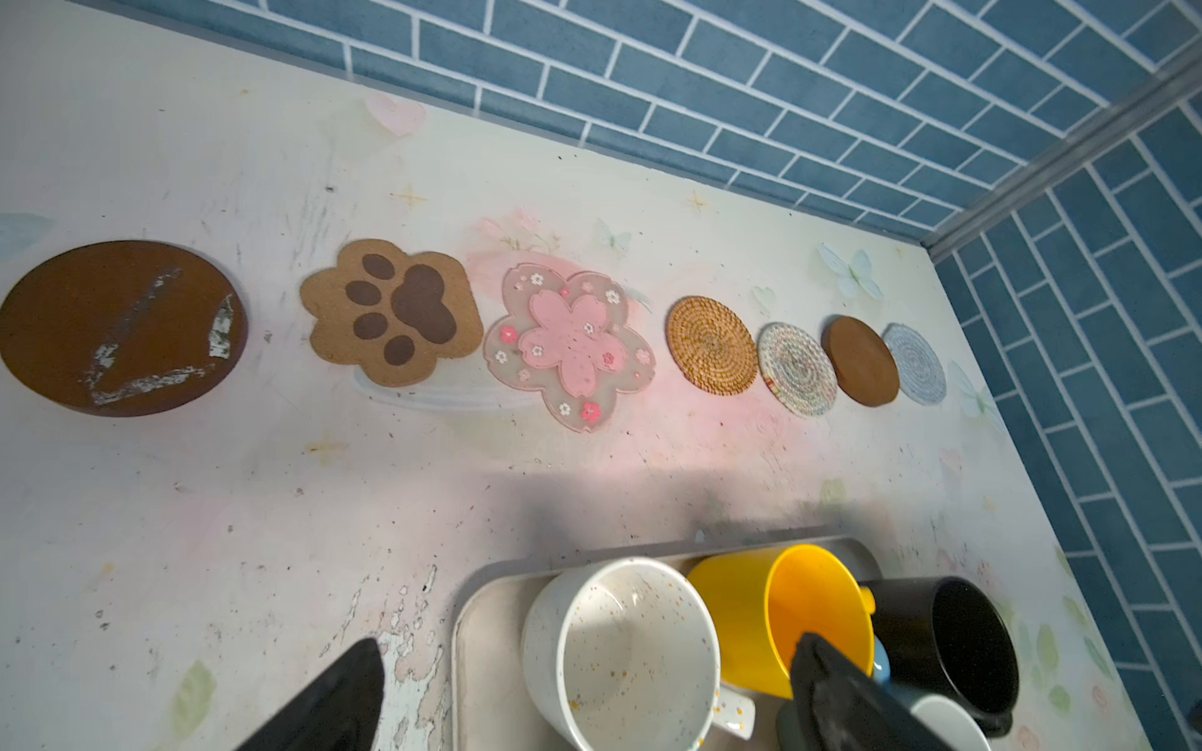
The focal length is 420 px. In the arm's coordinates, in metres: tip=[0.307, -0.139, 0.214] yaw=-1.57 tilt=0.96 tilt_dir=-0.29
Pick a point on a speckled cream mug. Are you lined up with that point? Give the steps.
Speckled cream mug: pixel (620, 639)
Spot straight below the gripper: (467, 616)
Gap right in the picture ~ 0.102 m
Gap up in the picture ~ -0.014 m
Picture right, in the arm's axes = (cos(yaw), sin(yaw)) = (cos(-1.57), sin(-1.57)) = (0.001, -1.000)
Picture up, in the arm's axes = (-sin(yaw), cos(yaw)) = (1.000, 0.001)
Move = gap right * picture right + gap up * picture up = 0.102 * (0.001, -1.000) + (-0.014) * (1.000, 0.001) = (-0.014, -0.102) m
Goal = tip + move = (0.307, -0.139) + (-0.014, -0.102) = (0.293, -0.241) m
Distance to move = sqrt((-0.014)**2 + (-0.102)**2) = 0.103 m
Lined up (within 0.02 m)? 0.103 >= 0.02, so no
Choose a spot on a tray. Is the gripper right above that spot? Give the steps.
Tray: pixel (498, 721)
Spot straight below the gripper: (467, 616)
Gap right in the picture ~ 0.024 m
Gap up in the picture ~ -0.053 m
Picture right, in the arm's axes = (cos(yaw), sin(yaw)) = (cos(-1.57), sin(-1.57)) = (0.001, -1.000)
Picture up, in the arm's axes = (-sin(yaw), cos(yaw)) = (1.000, 0.001)
Move = gap right * picture right + gap up * picture up = 0.024 * (0.001, -1.000) + (-0.053) * (1.000, 0.001) = (-0.053, -0.024) m
Goal = tip + move = (0.307, -0.139) + (-0.053, -0.024) = (0.254, -0.163) m
Distance to move = sqrt((-0.053)**2 + (-0.024)**2) = 0.058 m
Lined up (within 0.02 m)? 0.058 >= 0.02, so no
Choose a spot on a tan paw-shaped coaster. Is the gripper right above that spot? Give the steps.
Tan paw-shaped coaster: pixel (390, 303)
Spot straight below the gripper: (467, 616)
Gap right in the picture ~ -0.082 m
Gap up in the picture ~ 0.201 m
Picture right, in the arm's axes = (cos(yaw), sin(yaw)) = (cos(-1.57), sin(-1.57)) = (0.001, -1.000)
Picture up, in the arm's axes = (-sin(yaw), cos(yaw)) = (1.000, 0.001)
Move = gap right * picture right + gap up * picture up = -0.082 * (0.001, -1.000) + 0.201 * (1.000, 0.001) = (0.201, 0.082) m
Goal = tip + move = (0.307, -0.139) + (0.201, 0.082) = (0.508, -0.057) m
Distance to move = sqrt(0.201**2 + 0.082**2) = 0.217 m
Lined up (within 0.02 m)? 0.217 >= 0.02, so no
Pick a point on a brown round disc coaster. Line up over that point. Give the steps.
Brown round disc coaster: pixel (123, 321)
Spot straight below the gripper: (467, 616)
Gap right in the picture ~ -0.221 m
Gap up in the picture ~ 0.151 m
Picture right, in the arm's axes = (cos(yaw), sin(yaw)) = (cos(-1.57), sin(-1.57)) = (0.001, -1.000)
Picture up, in the arm's axes = (-sin(yaw), cos(yaw)) = (1.000, 0.001)
Move = gap right * picture right + gap up * picture up = -0.221 * (0.001, -1.000) + 0.151 * (1.000, 0.001) = (0.151, 0.221) m
Goal = tip + move = (0.307, -0.139) + (0.151, 0.221) = (0.458, 0.082) m
Distance to move = sqrt(0.151**2 + 0.221**2) = 0.268 m
Lined up to begin with (within 0.02 m)? 0.268 >= 0.02, so no
